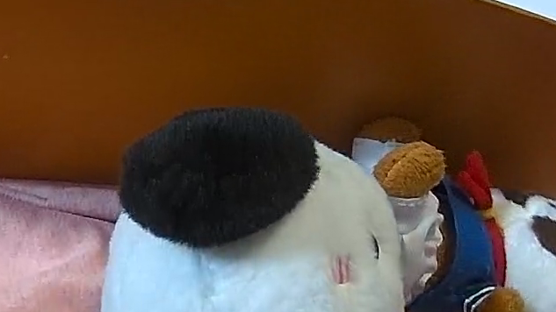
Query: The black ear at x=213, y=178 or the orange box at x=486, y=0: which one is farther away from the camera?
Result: the orange box
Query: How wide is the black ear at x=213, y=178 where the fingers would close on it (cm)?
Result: approx. 2.3cm
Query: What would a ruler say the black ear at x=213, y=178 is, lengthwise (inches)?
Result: approx. 1.5in
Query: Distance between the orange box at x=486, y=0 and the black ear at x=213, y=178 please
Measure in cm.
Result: approx. 10.4cm
